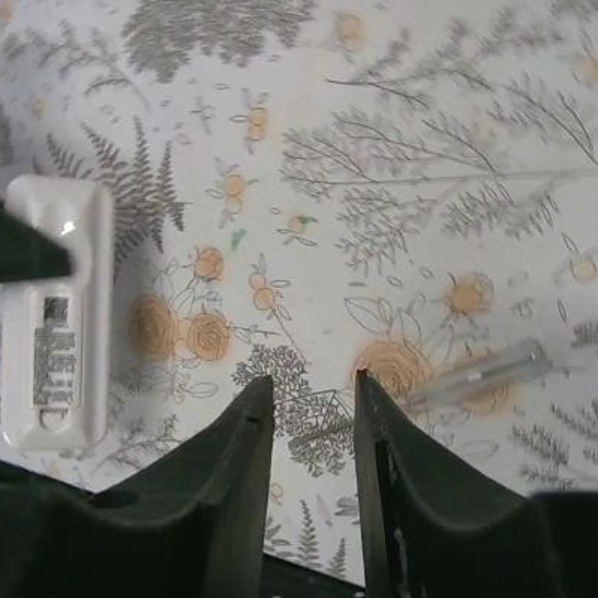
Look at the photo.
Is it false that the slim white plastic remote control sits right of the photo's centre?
yes
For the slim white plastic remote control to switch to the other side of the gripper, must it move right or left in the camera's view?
right
